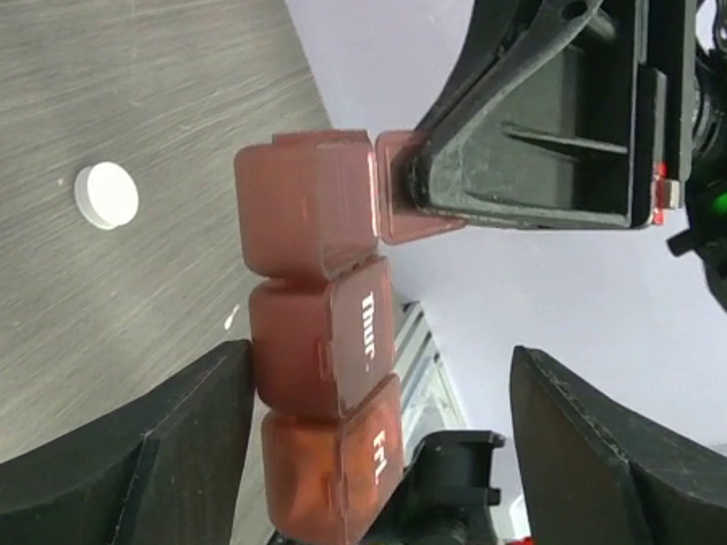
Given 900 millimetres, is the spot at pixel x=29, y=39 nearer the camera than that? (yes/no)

Yes.

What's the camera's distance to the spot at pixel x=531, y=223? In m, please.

Around 0.208 metres.

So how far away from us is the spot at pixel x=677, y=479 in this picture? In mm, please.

About 72 millimetres.

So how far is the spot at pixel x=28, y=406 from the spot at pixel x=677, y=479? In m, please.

~0.365 metres

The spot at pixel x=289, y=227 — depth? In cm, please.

Roughly 13.7 centimetres from the viewpoint.

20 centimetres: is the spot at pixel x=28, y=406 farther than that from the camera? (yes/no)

Yes.

